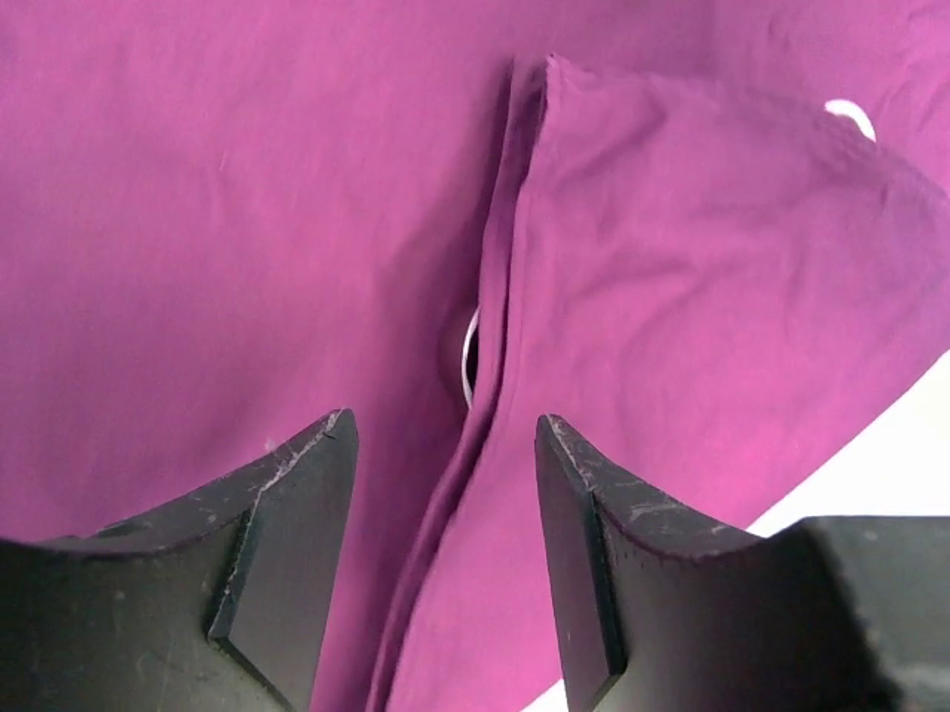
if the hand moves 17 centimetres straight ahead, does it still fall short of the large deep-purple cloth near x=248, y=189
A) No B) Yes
A)
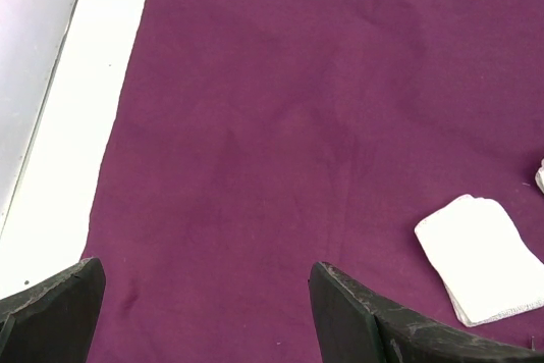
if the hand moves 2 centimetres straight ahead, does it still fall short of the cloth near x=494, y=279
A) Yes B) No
A)
